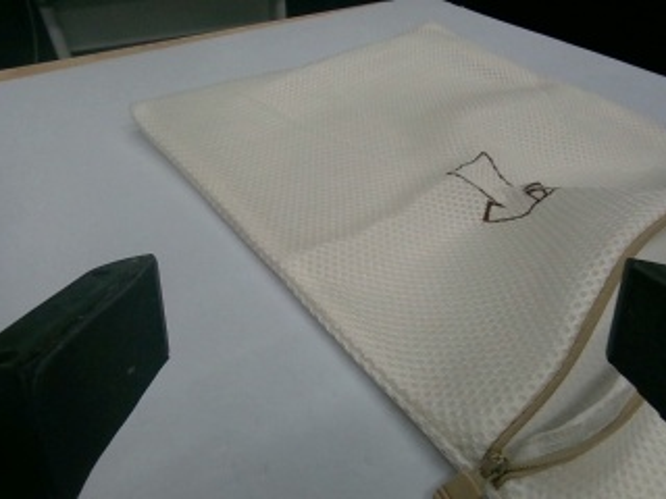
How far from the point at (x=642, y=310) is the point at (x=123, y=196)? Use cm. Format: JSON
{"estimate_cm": 25.7}

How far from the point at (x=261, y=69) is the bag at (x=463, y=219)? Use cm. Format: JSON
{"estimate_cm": 24.5}

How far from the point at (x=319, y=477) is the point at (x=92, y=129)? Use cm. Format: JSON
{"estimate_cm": 27.7}

